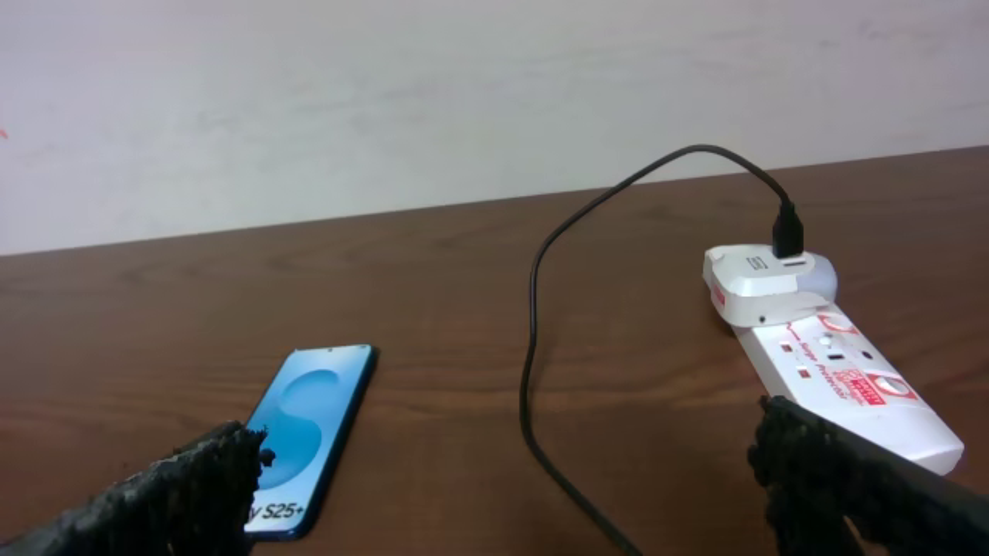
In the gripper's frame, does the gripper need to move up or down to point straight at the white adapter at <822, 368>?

down

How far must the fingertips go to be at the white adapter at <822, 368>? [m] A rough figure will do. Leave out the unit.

0.27

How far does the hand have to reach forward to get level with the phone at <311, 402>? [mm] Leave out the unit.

207

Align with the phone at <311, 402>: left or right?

left

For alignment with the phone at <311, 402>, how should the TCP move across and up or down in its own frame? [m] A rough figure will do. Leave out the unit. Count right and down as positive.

-0.13, 0.15

